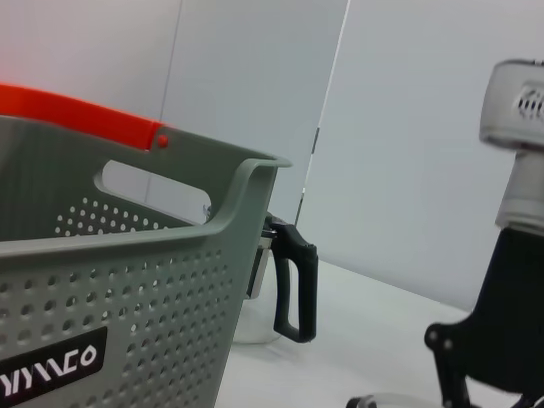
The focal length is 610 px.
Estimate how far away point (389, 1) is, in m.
0.896
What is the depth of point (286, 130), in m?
0.882
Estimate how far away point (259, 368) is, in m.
0.540
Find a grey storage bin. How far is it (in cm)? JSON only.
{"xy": [72, 268], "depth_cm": 24.1}
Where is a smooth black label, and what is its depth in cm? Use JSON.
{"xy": [16, 379], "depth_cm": 23.4}
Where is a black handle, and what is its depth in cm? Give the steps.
Position in the image: (290, 246)
Endpoints: (292, 225), (298, 342)
Apparent size = sqrt((298 - 292)**2 + (342 - 225)**2) = 117 px
Real size ~ 10.9 cm
Depth = focal length * real size / apparent size = 610 * 10.9 / 117 = 56.8 cm
